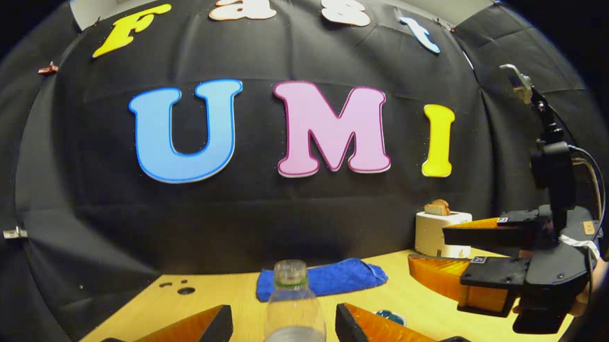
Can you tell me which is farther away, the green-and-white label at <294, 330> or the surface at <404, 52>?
The surface at <404, 52>
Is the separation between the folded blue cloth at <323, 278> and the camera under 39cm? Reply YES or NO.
NO
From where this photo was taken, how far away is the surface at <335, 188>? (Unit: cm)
64.4cm
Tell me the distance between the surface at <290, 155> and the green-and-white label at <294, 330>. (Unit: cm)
49.6cm
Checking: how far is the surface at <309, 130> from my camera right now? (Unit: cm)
61.5cm
